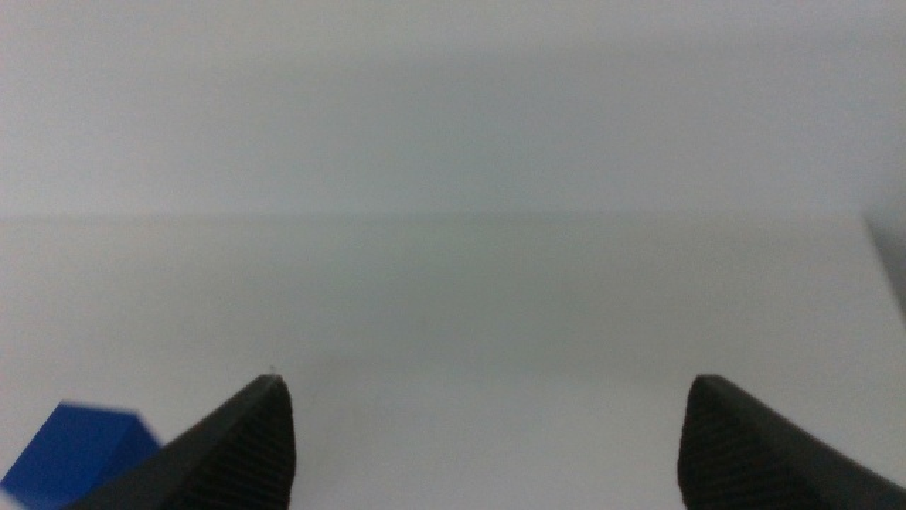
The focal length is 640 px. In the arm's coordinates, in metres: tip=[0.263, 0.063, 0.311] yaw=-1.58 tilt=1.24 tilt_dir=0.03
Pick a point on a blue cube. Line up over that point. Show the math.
Blue cube: at (71, 452)
Where the gripper would land: below the image
Offset right in the image: about -0.237 m
Offset up in the image: about 0.129 m
Image right, in the arm's axes = (cos(yaw), sin(yaw)) = (cos(-1.58), sin(-1.58)) = (-0.009, -1.000)
Image up, in the arm's axes = (-sin(yaw), cos(yaw)) = (1.000, -0.009)
Move = offset right * image right + offset up * image up = -0.237 * (-0.009, -1.000) + 0.129 * (1.000, -0.009) = (0.131, 0.236) m
Target = tip + move = (0.263, 0.063) + (0.131, 0.236) = (0.394, 0.299) m
Length of the move = sqrt(0.131^2 + 0.236^2) = 0.270 m
Lined up to begin with (within 0.02 m)? 0.270 >= 0.02, so no
